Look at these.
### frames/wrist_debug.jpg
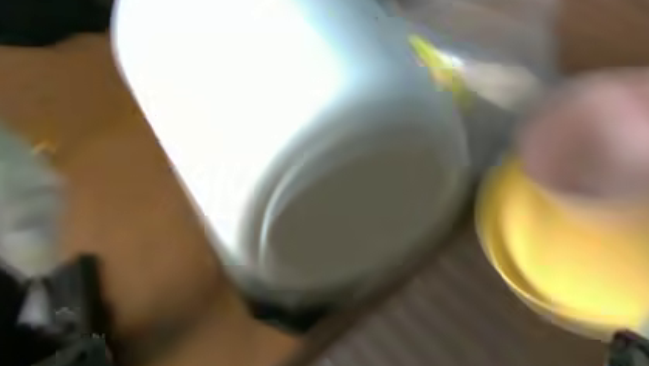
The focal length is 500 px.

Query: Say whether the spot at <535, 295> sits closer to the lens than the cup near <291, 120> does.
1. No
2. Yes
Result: 1
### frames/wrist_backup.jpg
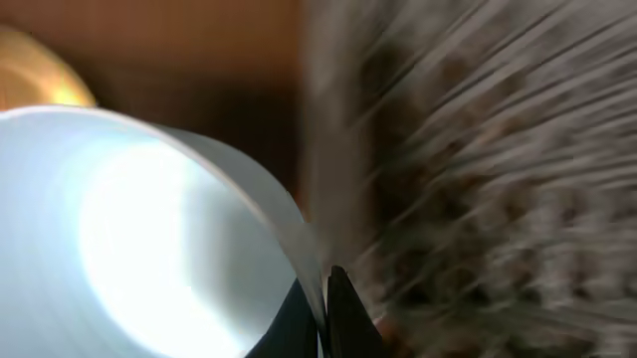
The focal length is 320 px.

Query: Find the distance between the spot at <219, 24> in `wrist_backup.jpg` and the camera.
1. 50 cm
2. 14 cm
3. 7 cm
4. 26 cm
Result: 4
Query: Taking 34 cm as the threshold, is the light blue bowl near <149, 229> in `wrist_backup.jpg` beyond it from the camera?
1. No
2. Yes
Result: 1
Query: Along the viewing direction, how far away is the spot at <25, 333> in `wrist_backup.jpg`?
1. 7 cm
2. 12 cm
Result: 2
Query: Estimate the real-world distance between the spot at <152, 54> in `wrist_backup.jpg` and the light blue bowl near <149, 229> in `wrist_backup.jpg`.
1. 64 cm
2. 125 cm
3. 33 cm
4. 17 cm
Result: 4
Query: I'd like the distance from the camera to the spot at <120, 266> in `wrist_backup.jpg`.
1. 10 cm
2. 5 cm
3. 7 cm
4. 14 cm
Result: 4
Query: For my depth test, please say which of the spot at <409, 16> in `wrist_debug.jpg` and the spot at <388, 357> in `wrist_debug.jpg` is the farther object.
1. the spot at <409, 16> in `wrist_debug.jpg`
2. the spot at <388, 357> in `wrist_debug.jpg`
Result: 1
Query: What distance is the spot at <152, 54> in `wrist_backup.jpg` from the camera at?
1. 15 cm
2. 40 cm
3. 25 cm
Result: 3
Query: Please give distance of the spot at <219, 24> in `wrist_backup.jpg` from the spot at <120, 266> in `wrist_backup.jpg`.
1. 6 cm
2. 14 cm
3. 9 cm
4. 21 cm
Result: 4
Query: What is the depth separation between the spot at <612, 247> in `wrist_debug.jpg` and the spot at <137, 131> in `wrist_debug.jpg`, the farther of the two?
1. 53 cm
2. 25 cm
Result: 1
